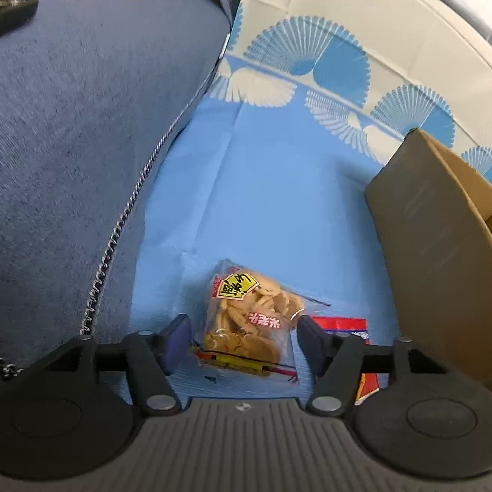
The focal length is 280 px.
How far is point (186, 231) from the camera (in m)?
0.236
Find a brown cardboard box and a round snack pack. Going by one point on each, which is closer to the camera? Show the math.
Brown cardboard box: pixel (475, 291), depth ≈ 17.3 cm
Round snack pack: pixel (252, 315), depth ≈ 14.4 cm
Comparison: 14.4 < 17.3
Closer to the camera: round snack pack
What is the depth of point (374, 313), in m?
0.251
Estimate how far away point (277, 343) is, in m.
0.139
